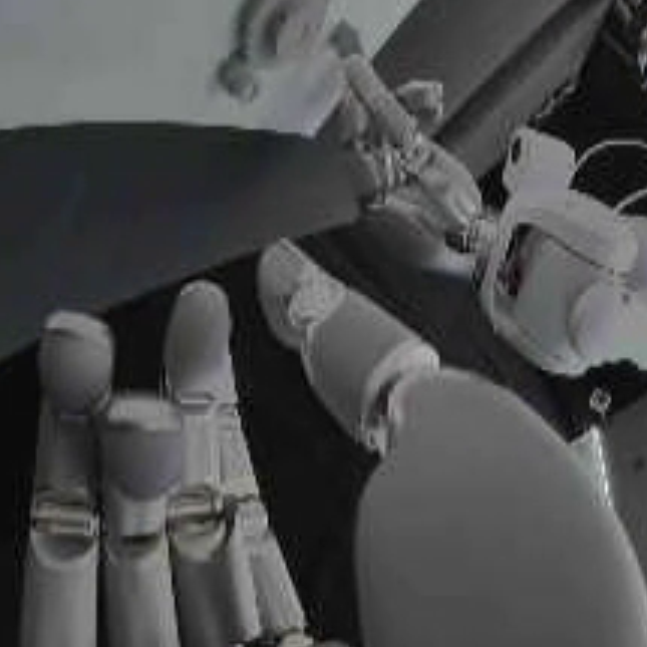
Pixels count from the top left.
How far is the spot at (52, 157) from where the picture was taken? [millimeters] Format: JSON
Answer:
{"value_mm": 177}
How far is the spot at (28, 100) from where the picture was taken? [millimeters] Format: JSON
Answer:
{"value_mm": 140}
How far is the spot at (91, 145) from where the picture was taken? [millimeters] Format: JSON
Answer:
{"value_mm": 195}
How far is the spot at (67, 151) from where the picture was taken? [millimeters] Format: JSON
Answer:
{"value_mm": 183}
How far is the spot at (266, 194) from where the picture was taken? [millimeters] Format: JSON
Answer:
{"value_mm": 446}
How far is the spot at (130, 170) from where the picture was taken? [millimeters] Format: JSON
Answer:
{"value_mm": 238}
